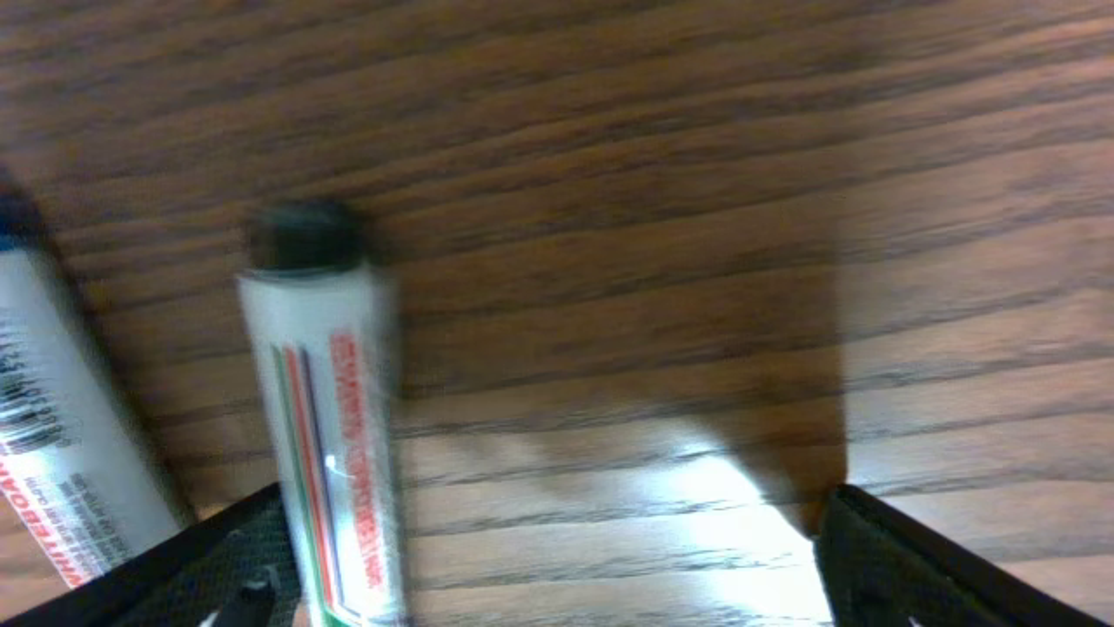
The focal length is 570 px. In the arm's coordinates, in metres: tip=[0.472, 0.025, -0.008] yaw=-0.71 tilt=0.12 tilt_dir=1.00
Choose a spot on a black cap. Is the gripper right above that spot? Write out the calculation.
Black cap: at (303, 232)
Where the gripper would land: (556, 508)
Error right in the picture ≈ -0.035 m
Error up in the picture ≈ 0.047 m
Picture right, in the arm's axes = (cos(yaw), sin(yaw)) = (cos(-0.71), sin(-0.71)) = (0.758, -0.652)
Picture up, in the arm's axes = (-sin(yaw), cos(yaw)) = (0.652, 0.758)
Move = error right * picture right + error up * picture up = -0.035 * (0.758, -0.652) + 0.047 * (0.652, 0.758) = (0.004, 0.058) m
Goal = tip + move = (0.472, 0.025) + (0.004, 0.058) = (0.476, 0.083) m
Distance to move = sqrt(0.004^2 + 0.058^2) = 0.058 m
Lined up (within 0.02 m)? 0.058 >= 0.02, so no
